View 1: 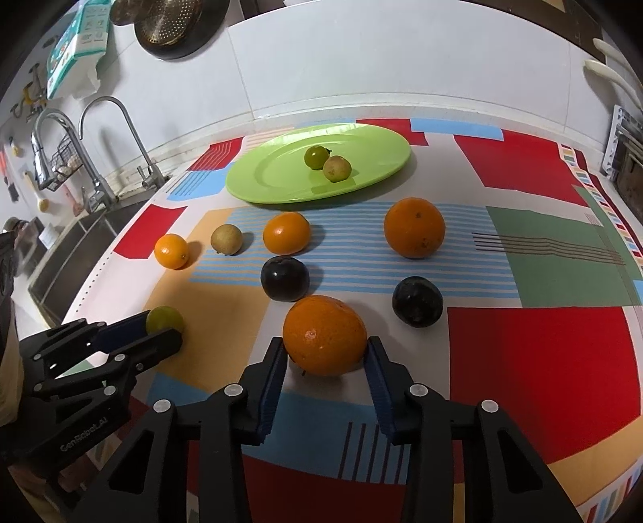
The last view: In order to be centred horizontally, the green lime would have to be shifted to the right.
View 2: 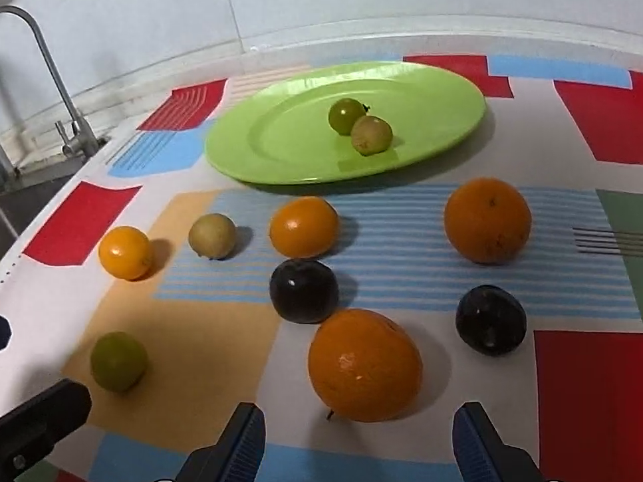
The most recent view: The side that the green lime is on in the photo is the left.
